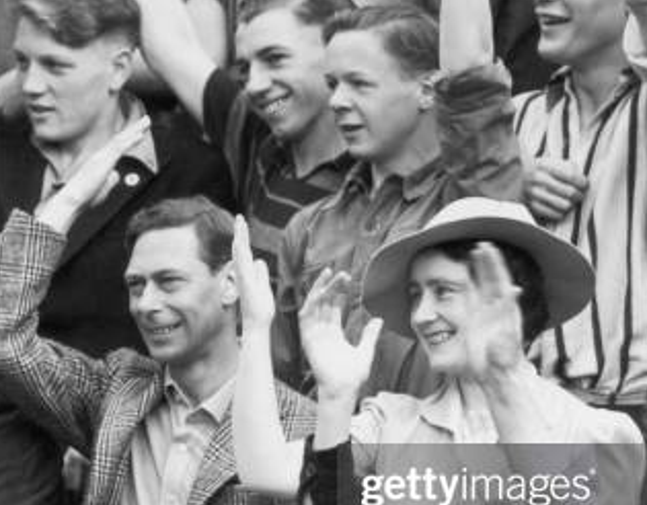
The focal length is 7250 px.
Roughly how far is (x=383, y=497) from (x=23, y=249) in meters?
1.59

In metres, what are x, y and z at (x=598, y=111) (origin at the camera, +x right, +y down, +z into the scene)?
(0.52, -0.27, 13.74)

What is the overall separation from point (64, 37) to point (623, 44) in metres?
1.57

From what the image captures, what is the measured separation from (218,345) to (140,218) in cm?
35

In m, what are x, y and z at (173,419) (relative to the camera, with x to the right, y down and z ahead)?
(-0.28, 0.32, 13.71)

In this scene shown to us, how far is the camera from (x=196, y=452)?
13565 millimetres

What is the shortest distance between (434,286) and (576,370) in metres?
0.86

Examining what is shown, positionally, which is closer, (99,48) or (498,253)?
(498,253)

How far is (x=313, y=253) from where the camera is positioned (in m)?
13.8

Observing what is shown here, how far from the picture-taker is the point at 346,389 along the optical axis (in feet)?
37.4

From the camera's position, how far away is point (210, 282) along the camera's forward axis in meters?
13.6

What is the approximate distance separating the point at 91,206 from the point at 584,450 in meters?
2.69

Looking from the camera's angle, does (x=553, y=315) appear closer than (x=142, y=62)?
Yes

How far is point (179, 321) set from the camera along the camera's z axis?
533 inches

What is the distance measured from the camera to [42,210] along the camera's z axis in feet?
46.3

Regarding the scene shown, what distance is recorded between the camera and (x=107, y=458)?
44.7 feet

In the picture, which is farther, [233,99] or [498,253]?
[233,99]

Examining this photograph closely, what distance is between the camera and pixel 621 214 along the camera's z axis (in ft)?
44.2

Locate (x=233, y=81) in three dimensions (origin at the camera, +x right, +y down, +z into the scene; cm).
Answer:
(-18, -35, 1483)

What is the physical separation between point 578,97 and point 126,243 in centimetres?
96

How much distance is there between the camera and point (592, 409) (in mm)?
12404
